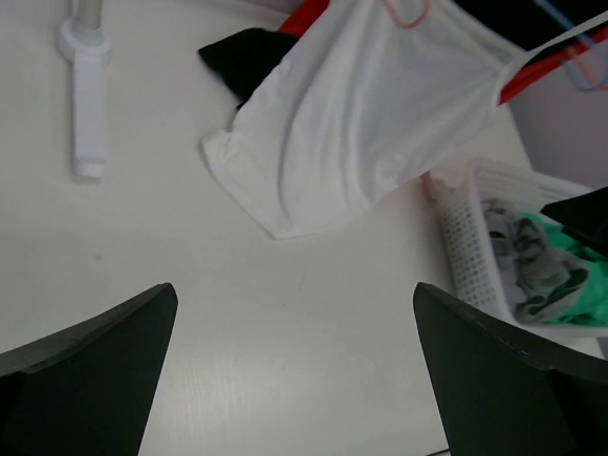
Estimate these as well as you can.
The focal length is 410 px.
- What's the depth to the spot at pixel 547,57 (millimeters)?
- It's 455 millimeters away.
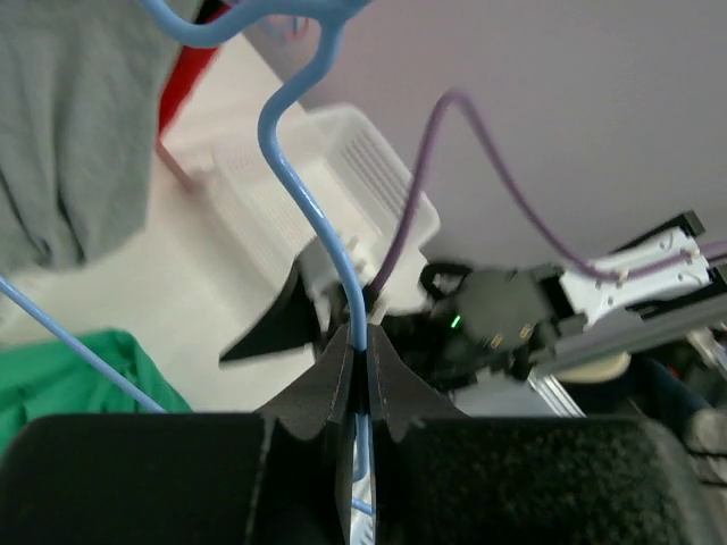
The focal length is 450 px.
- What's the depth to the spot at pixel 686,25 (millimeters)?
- It's 588 millimeters away.
